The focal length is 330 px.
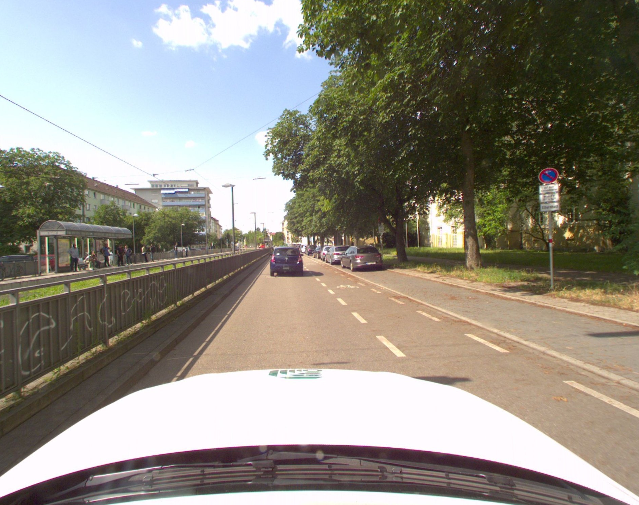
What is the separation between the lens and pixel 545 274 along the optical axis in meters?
12.1

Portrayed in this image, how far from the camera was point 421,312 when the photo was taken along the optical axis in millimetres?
7671

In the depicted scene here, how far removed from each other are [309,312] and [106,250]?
2248 cm

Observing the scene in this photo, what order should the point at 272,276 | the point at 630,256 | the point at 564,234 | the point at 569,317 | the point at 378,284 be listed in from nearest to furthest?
the point at 569,317, the point at 630,256, the point at 378,284, the point at 272,276, the point at 564,234

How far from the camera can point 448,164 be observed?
14.6m

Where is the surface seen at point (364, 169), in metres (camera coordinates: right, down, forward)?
(1.94, -3.72, 15.08)

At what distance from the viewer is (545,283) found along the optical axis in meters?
10.6

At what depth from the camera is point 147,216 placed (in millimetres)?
60442

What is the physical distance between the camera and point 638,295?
25.2 ft

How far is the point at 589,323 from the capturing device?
620 centimetres

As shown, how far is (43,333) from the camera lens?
2.98 metres

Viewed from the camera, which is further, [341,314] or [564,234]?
[564,234]

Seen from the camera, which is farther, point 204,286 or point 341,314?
point 204,286

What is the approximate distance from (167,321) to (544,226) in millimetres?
35727

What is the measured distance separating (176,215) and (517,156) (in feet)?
220

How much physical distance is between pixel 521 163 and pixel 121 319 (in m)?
16.1

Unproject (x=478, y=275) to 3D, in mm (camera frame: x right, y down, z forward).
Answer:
(5926, 843, 13090)

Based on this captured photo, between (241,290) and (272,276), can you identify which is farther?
(272,276)

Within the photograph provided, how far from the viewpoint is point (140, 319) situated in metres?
5.18

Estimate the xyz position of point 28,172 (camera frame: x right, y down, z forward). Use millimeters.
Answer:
(-31201, -8462, 32252)

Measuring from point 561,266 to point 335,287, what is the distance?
1024cm

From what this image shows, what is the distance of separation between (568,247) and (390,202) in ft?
64.9

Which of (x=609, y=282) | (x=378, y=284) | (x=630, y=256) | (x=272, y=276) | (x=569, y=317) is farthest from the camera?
(x=272, y=276)
